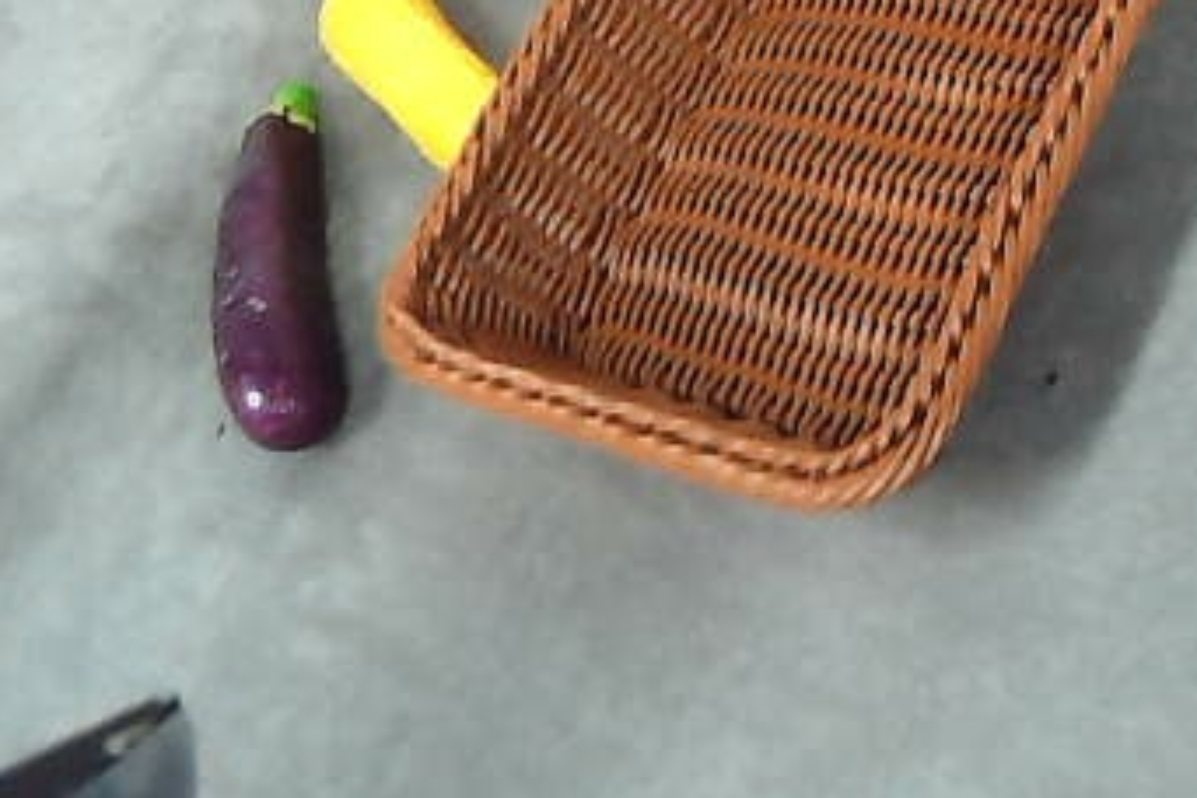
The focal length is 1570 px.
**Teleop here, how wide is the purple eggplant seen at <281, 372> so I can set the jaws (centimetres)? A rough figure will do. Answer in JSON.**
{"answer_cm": 4}

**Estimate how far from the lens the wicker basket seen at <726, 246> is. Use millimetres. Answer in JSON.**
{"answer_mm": 515}

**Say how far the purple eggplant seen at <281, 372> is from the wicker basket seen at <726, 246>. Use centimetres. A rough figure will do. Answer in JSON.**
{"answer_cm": 15}

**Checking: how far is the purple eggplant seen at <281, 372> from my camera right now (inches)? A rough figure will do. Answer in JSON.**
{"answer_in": 21}

